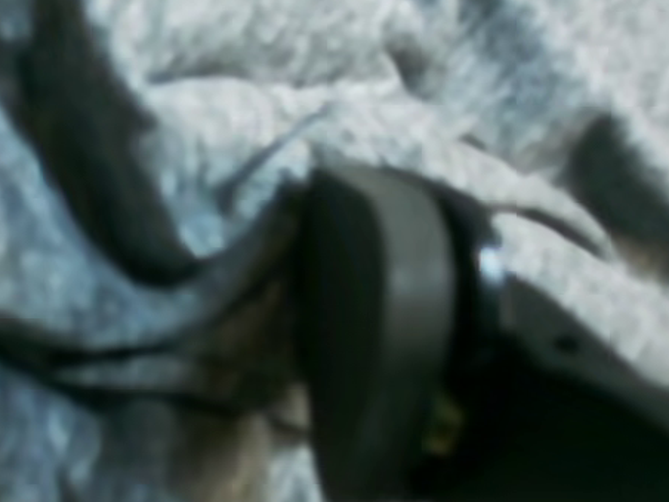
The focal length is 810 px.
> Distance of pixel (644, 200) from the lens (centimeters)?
That's 19.1 centimeters.
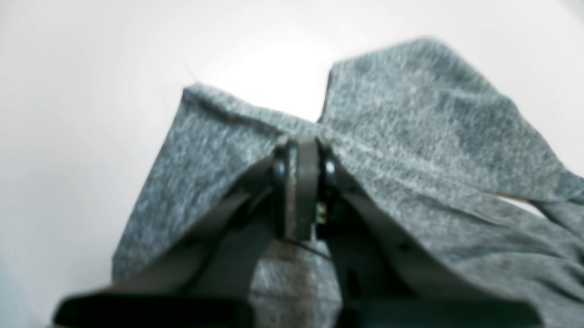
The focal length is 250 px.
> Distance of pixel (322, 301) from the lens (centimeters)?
That's 13.9 centimeters.
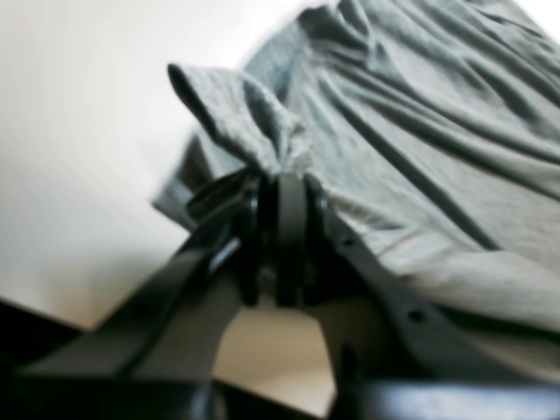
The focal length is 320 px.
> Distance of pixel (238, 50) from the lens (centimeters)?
That's 25.5 centimeters.
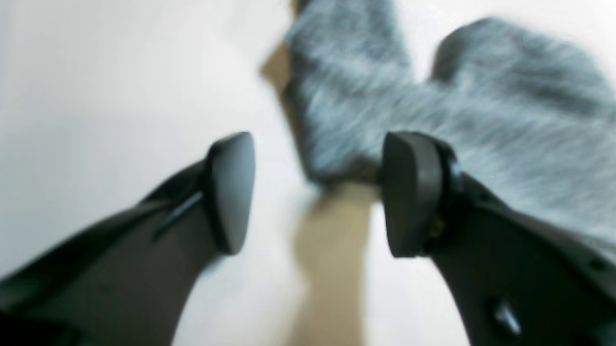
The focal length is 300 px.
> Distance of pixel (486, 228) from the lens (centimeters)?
That's 6.7 centimeters.
